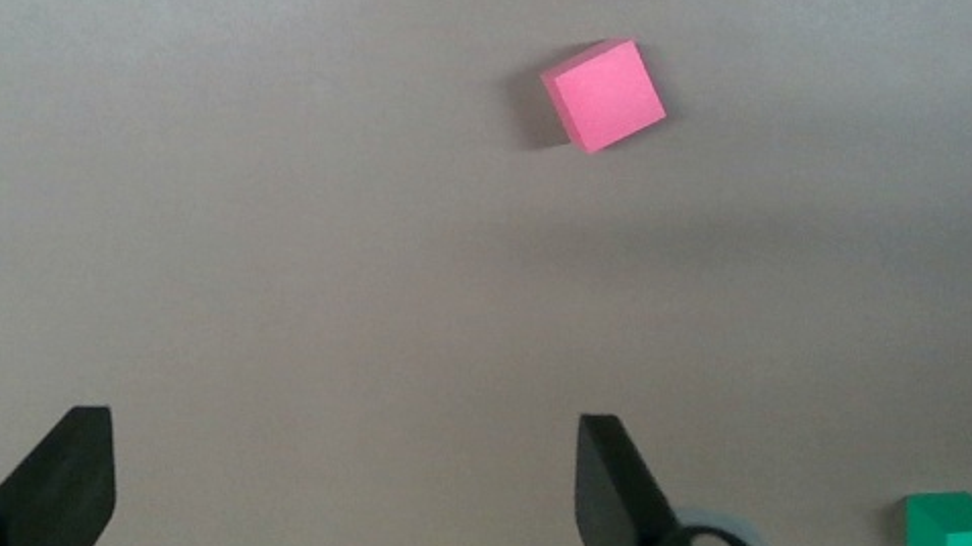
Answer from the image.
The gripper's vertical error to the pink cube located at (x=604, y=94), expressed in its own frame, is 0.07 m up.
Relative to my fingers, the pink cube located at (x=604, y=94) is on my right.
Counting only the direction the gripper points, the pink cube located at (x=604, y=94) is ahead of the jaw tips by 0.39 m.
